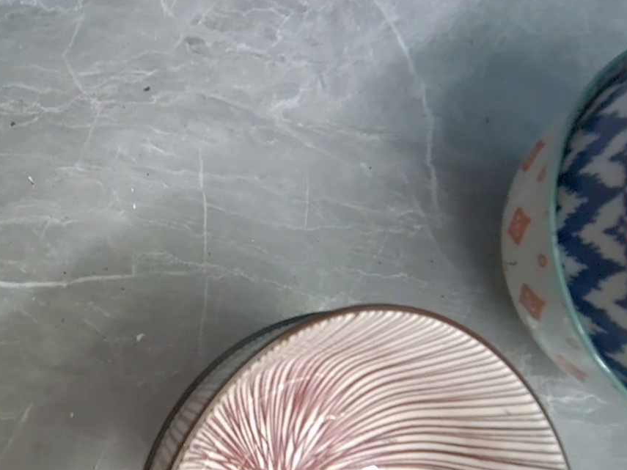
### Distance from camera to point x=279, y=269: does it exceed 8.3 cm? True or false?
true

### What's the depth to point x=20, y=140?
16.7 cm

### Next: depth of point x=512, y=158 minus depth of point x=92, y=457.
8.1 cm

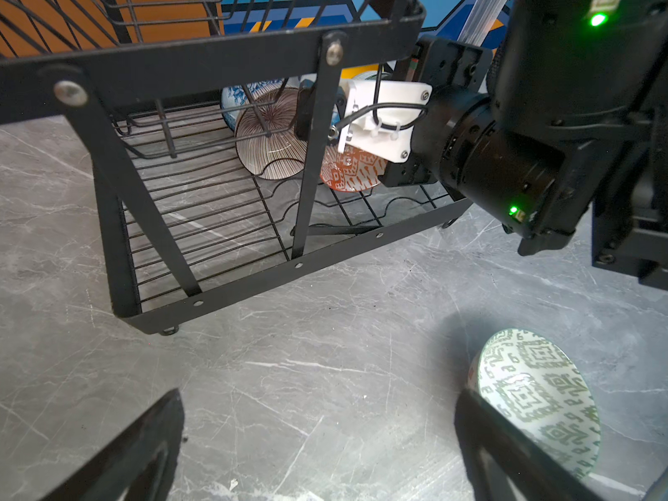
### Distance from camera to point x=6, y=239: does it exceed 20 cm? True or false?
true

### What's the depth to point x=38, y=469?
21.7 cm

### Next: depth of point x=514, y=332 minus depth of point x=522, y=30.
18.0 cm

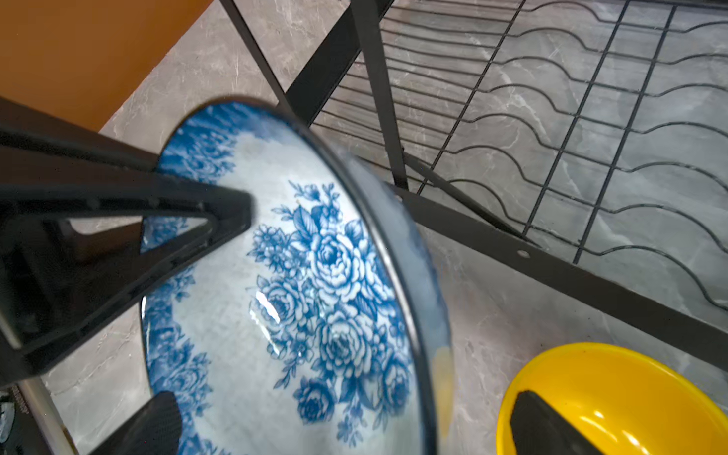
### Distance from camera to point x=293, y=17: does it exceed 100 cm? True or false?
false

### What's the depth to point x=660, y=450?
19.6 cm

### Next: depth of point x=191, y=15 minus depth of point x=580, y=195.
30.0 cm

